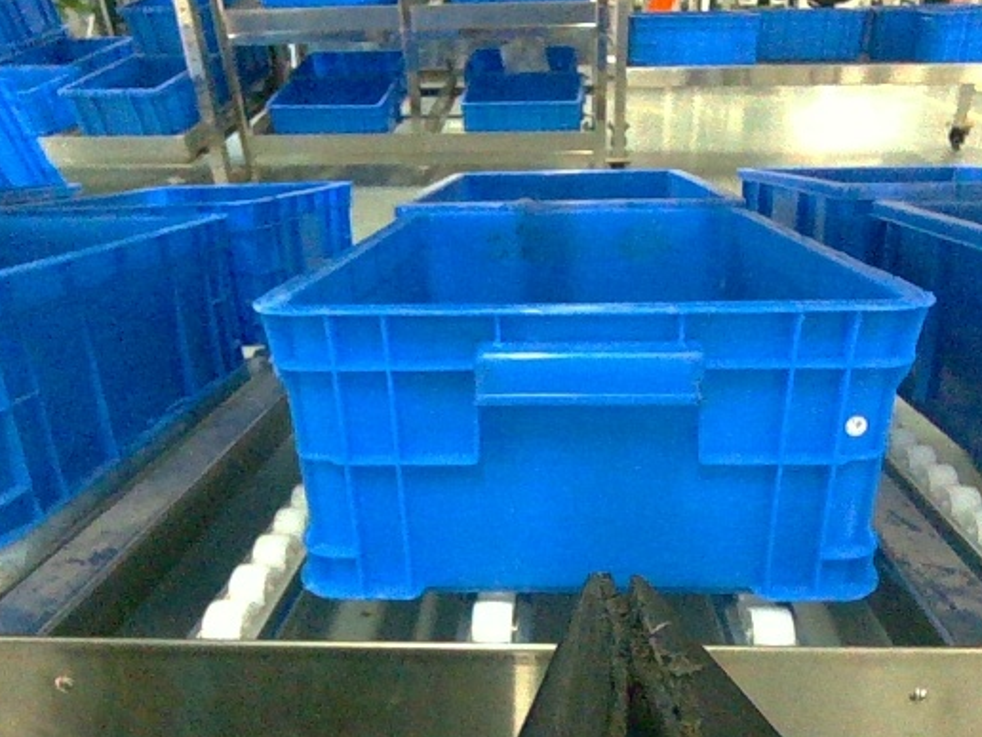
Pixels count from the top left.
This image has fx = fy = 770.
The crate near (547, 395) sits 24.9 cm from the gripper's fingertips.
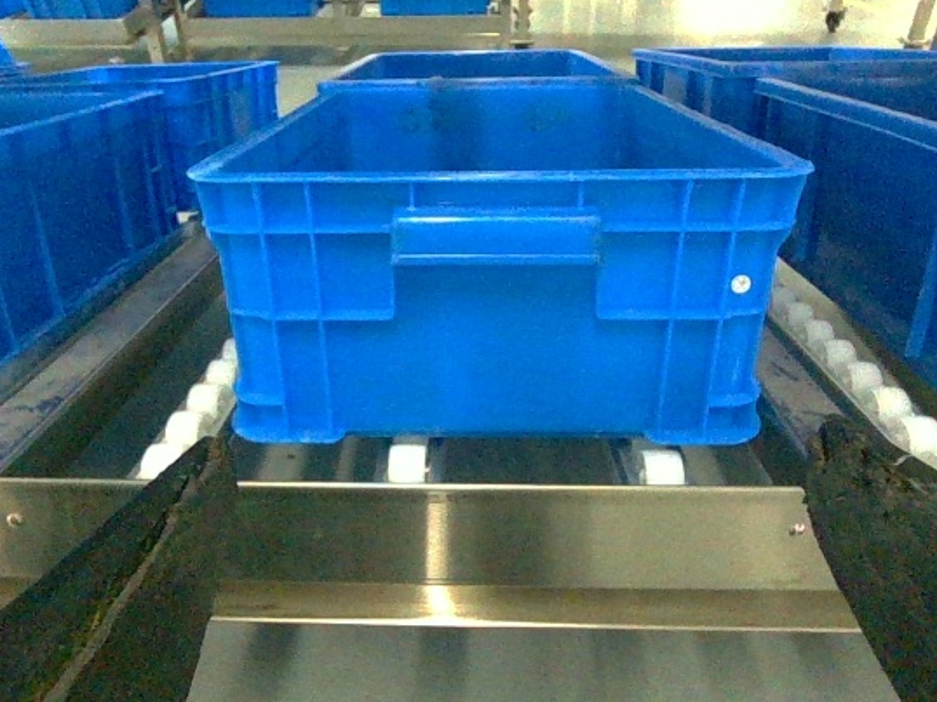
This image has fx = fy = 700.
The crate near (519, 256) sits 24.8 cm from the gripper's fingertips.
